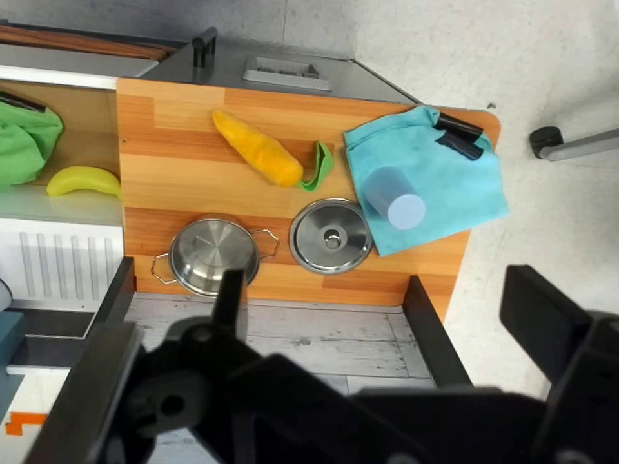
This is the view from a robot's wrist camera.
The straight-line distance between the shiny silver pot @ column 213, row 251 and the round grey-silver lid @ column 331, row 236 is 13.5 centimeters.
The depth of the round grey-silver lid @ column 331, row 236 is 53.9 centimeters.
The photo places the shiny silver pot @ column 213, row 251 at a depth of 53.9 centimeters.
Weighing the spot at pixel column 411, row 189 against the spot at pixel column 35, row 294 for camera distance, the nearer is the spot at pixel column 411, row 189.
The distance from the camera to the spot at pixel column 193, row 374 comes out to 10.7 centimeters.
